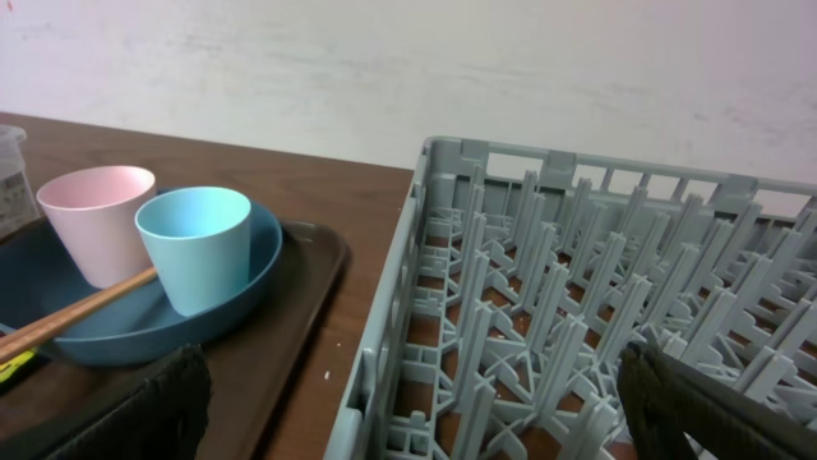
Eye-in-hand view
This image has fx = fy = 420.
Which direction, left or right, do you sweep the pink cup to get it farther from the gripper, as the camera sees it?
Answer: Left.
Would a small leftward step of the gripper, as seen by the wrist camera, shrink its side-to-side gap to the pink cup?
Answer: Yes.
